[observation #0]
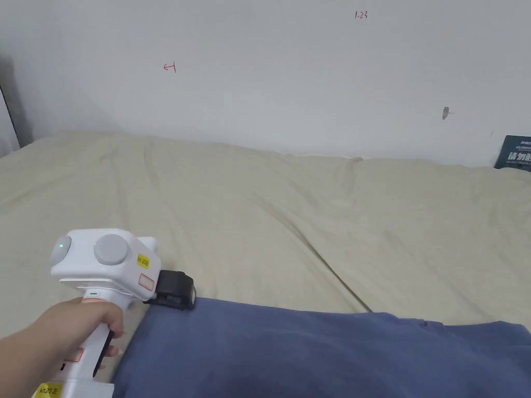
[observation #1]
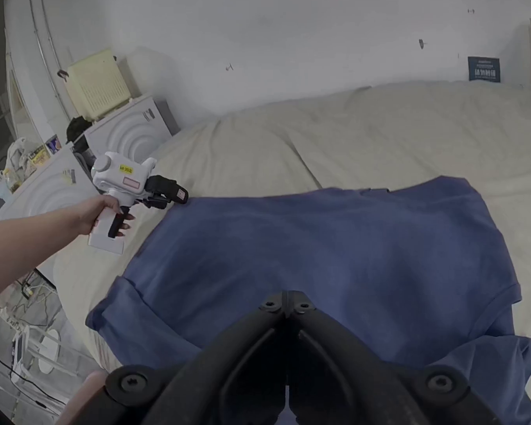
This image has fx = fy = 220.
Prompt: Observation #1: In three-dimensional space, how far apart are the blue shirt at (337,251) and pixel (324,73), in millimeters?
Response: approximately 953 millimetres

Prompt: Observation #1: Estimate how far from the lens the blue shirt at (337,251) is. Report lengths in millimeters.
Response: approximately 255 millimetres

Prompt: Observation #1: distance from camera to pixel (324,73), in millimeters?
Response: approximately 880 millimetres

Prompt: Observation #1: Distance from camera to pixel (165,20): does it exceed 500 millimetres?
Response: yes

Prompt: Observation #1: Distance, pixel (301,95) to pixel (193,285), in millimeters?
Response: approximately 1031 millimetres

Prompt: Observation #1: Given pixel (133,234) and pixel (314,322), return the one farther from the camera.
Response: pixel (133,234)

